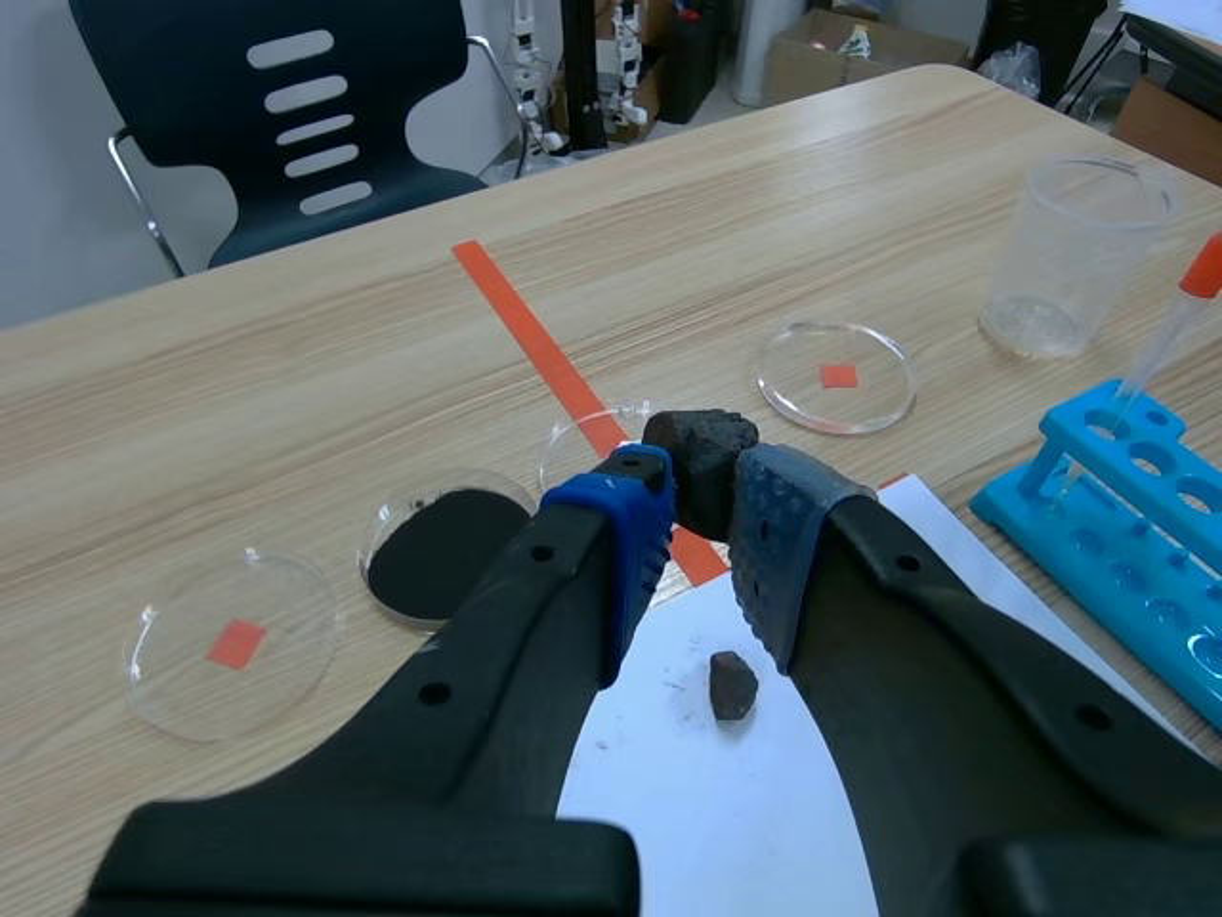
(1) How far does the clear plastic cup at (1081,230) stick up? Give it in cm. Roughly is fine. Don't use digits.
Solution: Nine centimetres.
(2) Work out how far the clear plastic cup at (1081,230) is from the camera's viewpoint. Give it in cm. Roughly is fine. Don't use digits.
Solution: Thirty-eight centimetres.
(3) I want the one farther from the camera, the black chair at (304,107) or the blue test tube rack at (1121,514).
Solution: The black chair.
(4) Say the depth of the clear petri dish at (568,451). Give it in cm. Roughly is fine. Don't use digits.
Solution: Forty centimetres.
